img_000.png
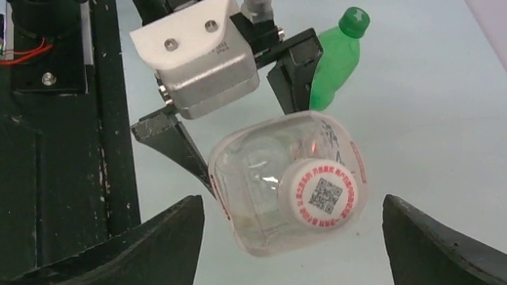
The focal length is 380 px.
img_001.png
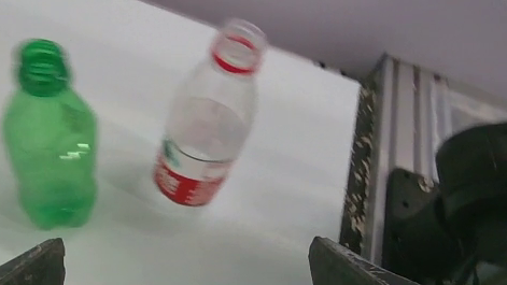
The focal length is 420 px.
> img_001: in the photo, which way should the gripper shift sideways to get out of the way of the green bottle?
Right.
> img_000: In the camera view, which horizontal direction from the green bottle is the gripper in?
Left.
